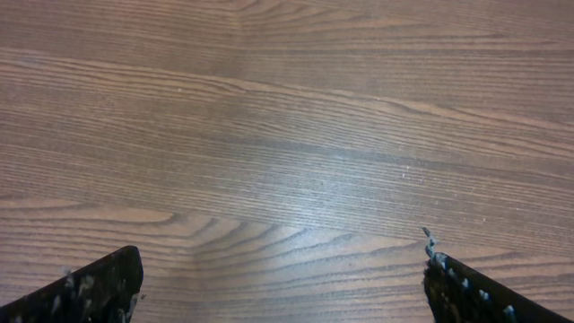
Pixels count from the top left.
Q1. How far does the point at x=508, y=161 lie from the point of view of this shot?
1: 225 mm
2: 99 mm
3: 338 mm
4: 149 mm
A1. 3

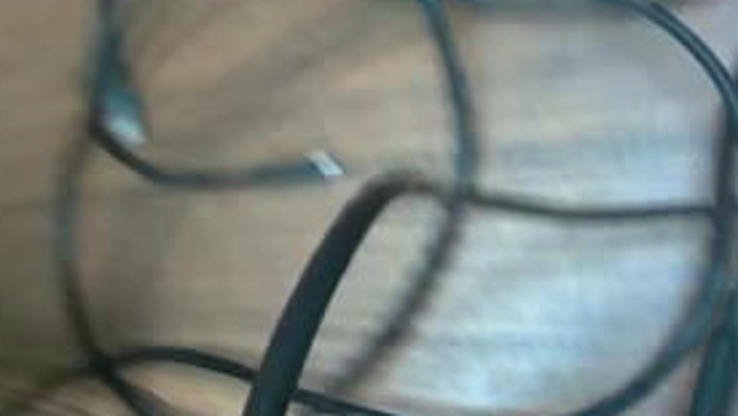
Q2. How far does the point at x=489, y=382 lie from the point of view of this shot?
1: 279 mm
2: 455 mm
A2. 1

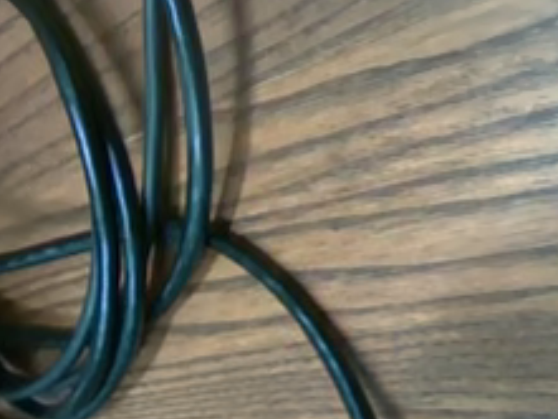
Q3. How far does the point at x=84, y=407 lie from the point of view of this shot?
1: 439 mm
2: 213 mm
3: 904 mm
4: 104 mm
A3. 2

